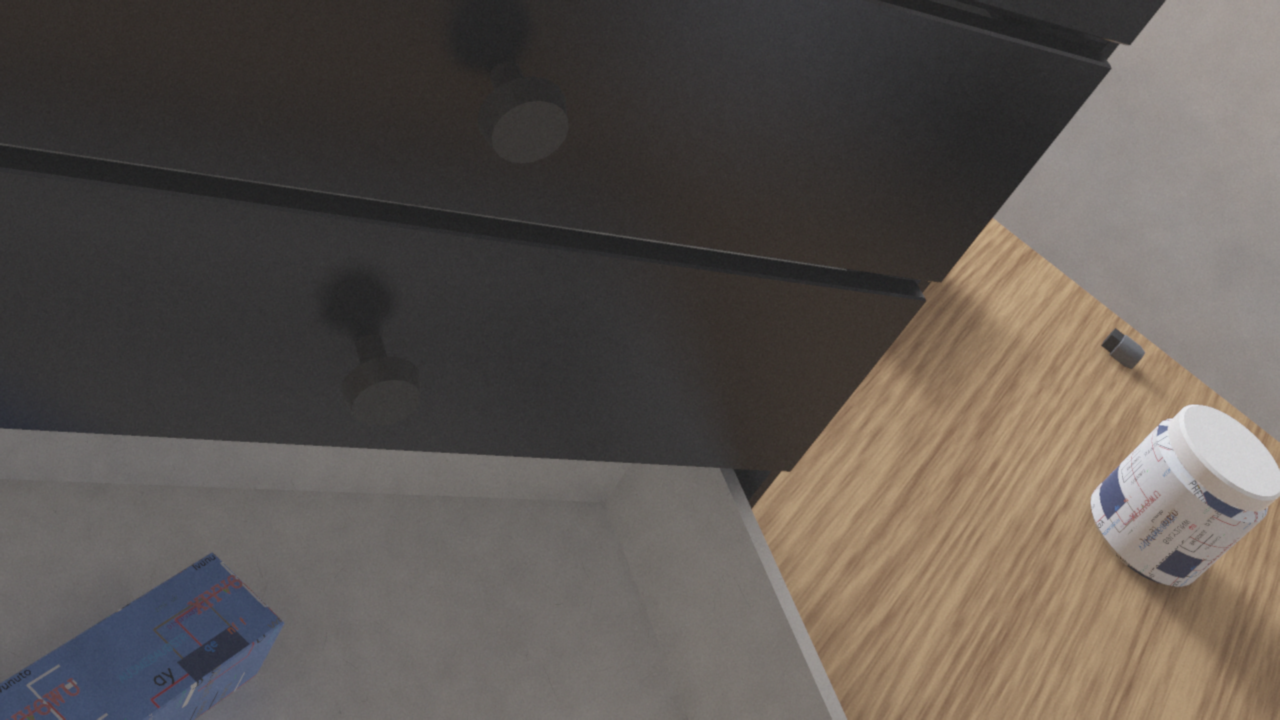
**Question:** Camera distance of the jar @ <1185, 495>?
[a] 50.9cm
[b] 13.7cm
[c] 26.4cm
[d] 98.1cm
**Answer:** d

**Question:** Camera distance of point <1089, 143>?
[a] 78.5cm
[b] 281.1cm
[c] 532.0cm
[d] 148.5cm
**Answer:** d

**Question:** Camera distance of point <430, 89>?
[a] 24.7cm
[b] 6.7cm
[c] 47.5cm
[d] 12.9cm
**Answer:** c

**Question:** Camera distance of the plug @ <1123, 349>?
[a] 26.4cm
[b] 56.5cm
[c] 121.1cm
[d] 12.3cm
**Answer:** c

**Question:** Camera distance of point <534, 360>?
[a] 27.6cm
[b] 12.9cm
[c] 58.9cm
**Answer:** c

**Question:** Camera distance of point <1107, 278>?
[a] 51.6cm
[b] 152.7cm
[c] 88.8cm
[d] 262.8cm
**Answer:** b

